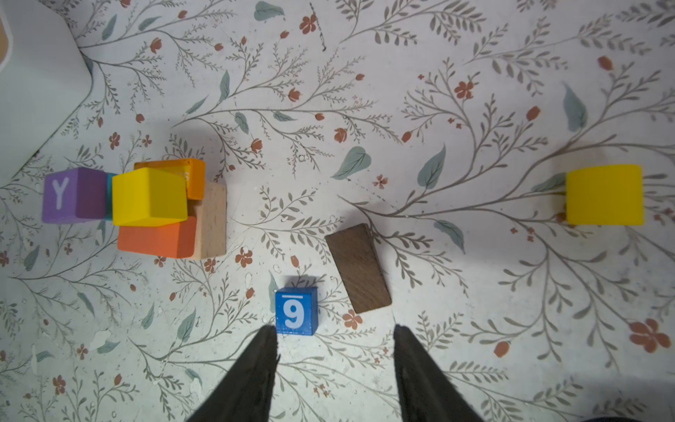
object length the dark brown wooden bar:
6.4 cm.
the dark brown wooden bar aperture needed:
3.0 cm.
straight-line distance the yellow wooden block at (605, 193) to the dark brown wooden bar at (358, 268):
14.8 cm.
